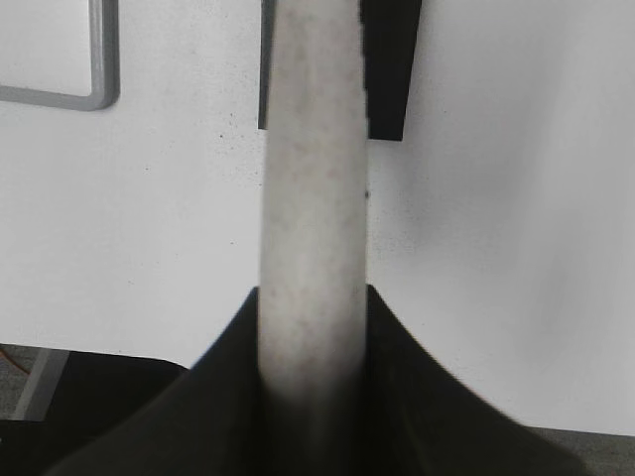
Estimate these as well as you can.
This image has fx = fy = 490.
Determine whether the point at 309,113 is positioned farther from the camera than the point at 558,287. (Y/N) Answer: N.
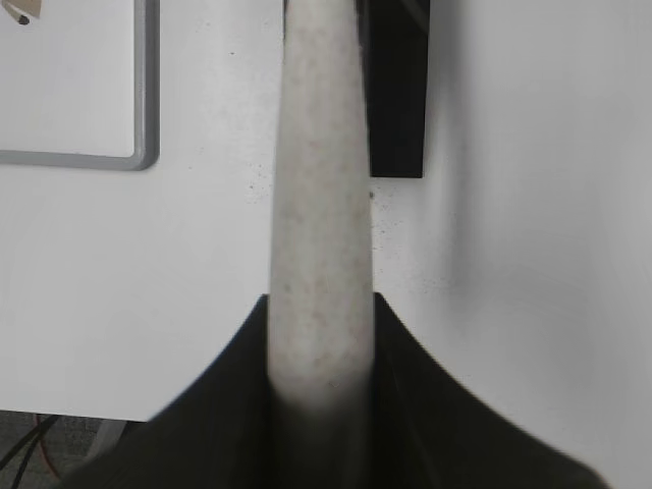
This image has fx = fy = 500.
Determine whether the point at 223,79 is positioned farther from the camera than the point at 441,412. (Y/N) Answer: Y.
